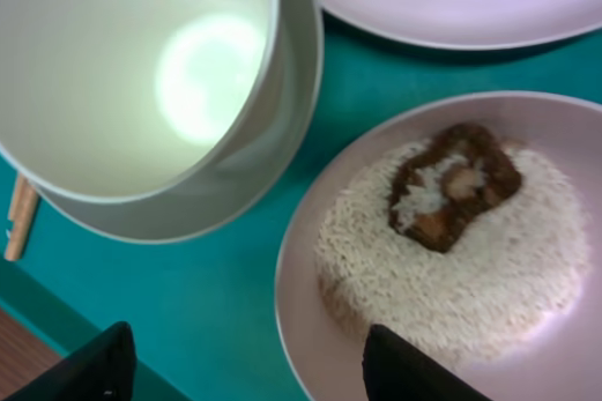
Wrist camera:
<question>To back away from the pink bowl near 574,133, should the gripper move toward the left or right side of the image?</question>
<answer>Left</answer>
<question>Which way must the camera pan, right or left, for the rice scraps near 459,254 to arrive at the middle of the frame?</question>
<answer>Right</answer>
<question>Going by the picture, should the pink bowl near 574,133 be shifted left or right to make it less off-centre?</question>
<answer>Left</answer>
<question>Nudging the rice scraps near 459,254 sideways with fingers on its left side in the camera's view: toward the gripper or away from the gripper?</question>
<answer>Away from the gripper</answer>
